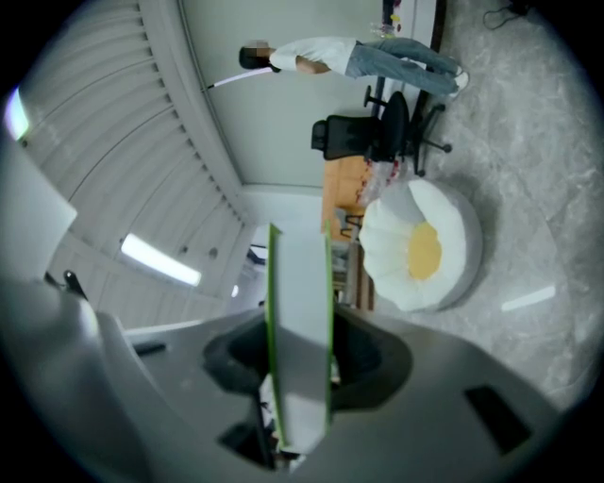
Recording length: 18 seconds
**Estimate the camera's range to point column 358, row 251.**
2.58 meters

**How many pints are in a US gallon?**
8 pints

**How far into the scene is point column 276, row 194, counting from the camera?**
2.35 meters

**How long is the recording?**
18 seconds

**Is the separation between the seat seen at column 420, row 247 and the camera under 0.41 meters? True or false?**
false

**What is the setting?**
It is an indoor room with a shiny, grey marble-look floor.

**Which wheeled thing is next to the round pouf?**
a black office chair

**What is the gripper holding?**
a flat white object with green edges

